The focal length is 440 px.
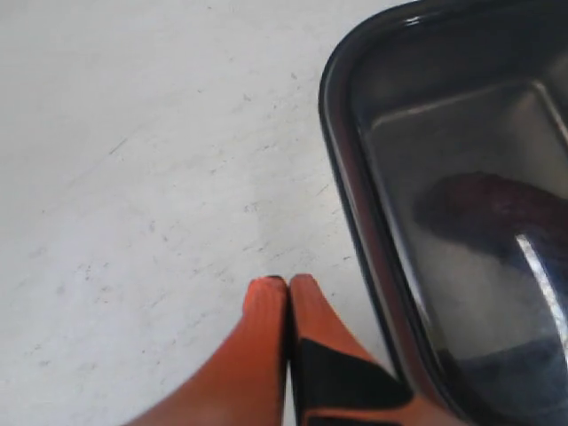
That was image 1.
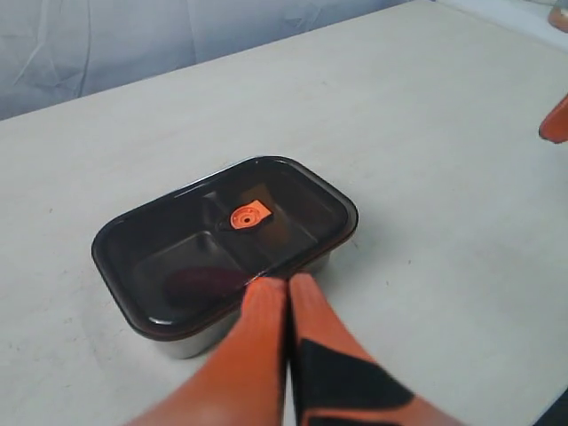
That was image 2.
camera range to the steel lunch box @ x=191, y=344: 35.3 cm
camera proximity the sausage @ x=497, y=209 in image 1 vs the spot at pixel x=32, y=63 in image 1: the sausage @ x=497, y=209 in image 1
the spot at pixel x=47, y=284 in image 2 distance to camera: 44.0 cm
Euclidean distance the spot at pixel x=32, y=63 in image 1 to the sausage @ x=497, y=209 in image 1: 25.4 cm
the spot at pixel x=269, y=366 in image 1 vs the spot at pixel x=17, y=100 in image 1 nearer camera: the spot at pixel x=269, y=366 in image 1
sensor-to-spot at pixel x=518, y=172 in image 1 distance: 21.0 cm
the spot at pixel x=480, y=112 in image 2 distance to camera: 68.7 cm
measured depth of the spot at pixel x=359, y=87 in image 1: 18.6 cm
